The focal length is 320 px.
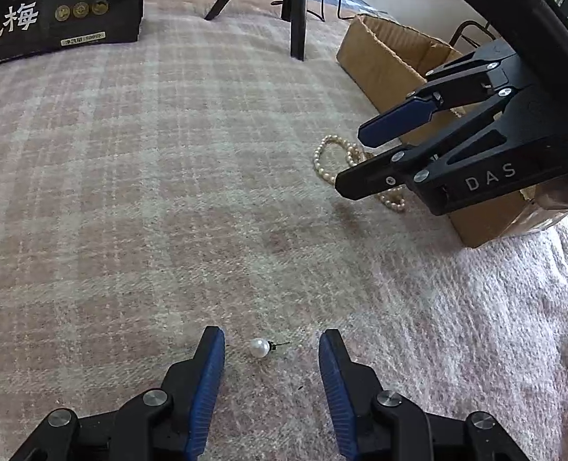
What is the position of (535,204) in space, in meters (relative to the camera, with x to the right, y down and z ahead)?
(0.158, -0.020, 0.157)

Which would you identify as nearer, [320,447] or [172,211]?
[320,447]

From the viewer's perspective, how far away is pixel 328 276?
6.34 inches

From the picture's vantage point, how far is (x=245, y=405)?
115 mm

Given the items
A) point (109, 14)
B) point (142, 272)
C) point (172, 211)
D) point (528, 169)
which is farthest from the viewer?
point (109, 14)

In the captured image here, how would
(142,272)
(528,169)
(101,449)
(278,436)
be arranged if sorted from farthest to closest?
(142,272)
(278,436)
(528,169)
(101,449)

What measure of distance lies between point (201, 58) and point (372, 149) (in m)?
0.168

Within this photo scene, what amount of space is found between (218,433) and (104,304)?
73 mm

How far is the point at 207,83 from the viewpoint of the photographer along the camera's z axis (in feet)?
0.758

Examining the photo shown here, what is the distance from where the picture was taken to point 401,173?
14.5 cm

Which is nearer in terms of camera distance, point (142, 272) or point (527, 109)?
point (527, 109)

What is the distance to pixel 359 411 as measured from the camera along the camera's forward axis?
0.073 meters

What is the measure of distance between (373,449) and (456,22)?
7.984 feet

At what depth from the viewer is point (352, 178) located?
172mm

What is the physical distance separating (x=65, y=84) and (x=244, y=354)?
0.243 metres

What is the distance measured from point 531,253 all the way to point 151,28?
44.1 cm

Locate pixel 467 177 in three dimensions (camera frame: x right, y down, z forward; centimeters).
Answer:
(6.9, -2.1, 10.6)

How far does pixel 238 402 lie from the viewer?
116 millimetres

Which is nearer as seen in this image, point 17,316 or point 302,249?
point 17,316

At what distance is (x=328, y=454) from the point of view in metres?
0.111

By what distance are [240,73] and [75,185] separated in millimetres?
168

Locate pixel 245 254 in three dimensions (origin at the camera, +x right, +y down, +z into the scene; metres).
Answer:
(-0.018, 0.012, 0.155)

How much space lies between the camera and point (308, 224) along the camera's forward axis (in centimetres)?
17.6
